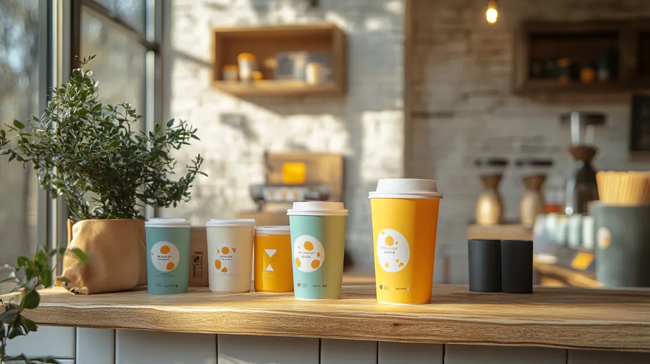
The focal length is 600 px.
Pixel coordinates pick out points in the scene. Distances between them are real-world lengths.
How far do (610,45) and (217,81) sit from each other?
113 inches

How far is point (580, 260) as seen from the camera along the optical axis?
2.99 m

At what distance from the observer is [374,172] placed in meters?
3.85

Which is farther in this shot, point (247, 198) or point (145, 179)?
point (247, 198)

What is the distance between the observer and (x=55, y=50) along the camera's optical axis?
265cm

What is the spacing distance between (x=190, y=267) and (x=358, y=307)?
42 centimetres

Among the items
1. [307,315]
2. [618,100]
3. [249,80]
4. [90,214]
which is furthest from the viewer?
[618,100]

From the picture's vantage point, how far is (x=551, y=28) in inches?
170

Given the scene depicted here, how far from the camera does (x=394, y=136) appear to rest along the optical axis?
12.5 feet

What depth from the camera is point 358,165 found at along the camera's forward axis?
12.7 feet

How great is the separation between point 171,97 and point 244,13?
2.43 ft

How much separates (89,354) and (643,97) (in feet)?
14.5

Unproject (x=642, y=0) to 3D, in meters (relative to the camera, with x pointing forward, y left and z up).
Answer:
(4.44, -2.34, 1.34)

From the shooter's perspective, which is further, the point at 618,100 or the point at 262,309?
the point at 618,100

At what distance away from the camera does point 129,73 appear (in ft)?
12.3

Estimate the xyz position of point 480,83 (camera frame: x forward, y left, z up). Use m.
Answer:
(4.65, -1.20, 0.76)

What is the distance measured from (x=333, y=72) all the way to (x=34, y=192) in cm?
184

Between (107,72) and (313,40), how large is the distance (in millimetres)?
1290

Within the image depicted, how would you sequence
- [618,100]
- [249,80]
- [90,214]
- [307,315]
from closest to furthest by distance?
1. [307,315]
2. [90,214]
3. [249,80]
4. [618,100]

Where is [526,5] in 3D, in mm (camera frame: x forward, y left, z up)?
(4543, -1521, 1335)

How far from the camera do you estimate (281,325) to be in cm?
92

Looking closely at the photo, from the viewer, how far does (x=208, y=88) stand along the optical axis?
13.1ft

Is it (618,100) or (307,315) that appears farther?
(618,100)
